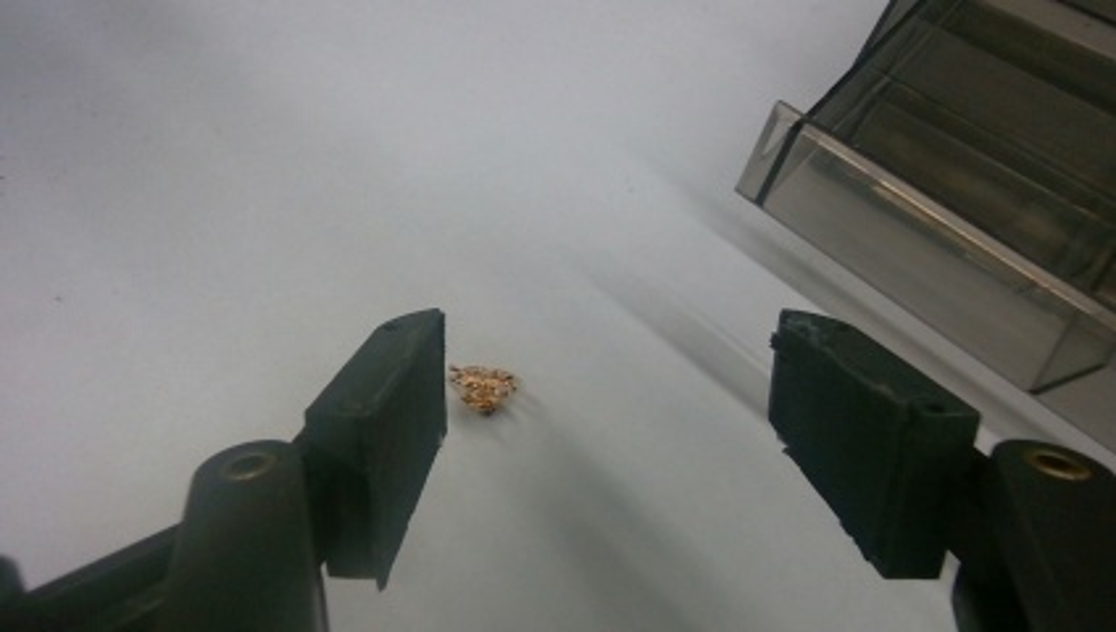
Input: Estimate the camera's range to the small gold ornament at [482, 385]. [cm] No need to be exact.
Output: 15 cm
